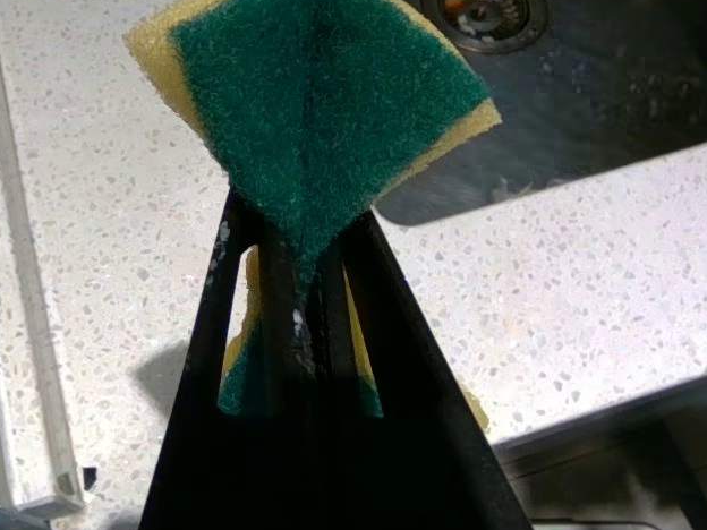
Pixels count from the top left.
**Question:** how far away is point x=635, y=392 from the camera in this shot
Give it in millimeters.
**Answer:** Roughly 308 millimeters.

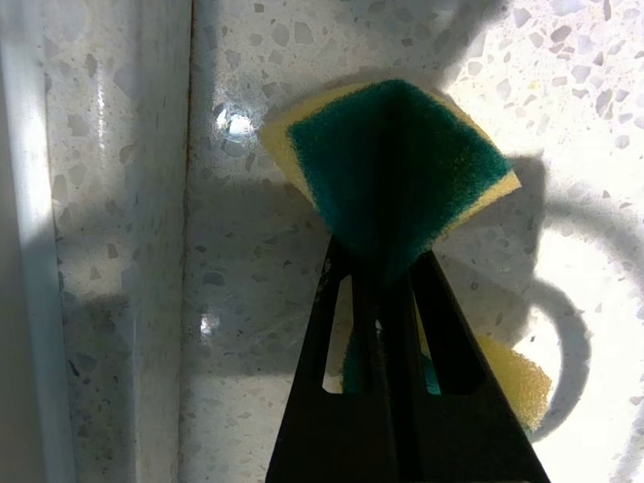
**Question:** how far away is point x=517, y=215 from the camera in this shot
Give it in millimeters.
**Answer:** Roughly 118 millimeters.

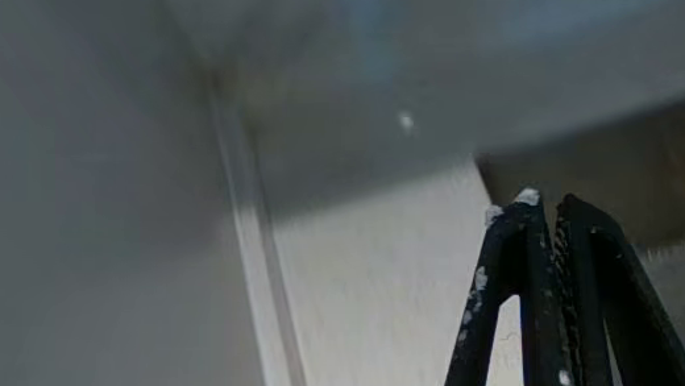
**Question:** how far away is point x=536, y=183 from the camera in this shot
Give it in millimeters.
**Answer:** Roughly 661 millimeters.

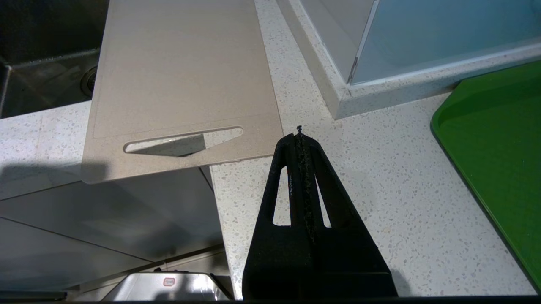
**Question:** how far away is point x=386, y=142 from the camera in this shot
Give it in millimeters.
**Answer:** Roughly 341 millimeters.

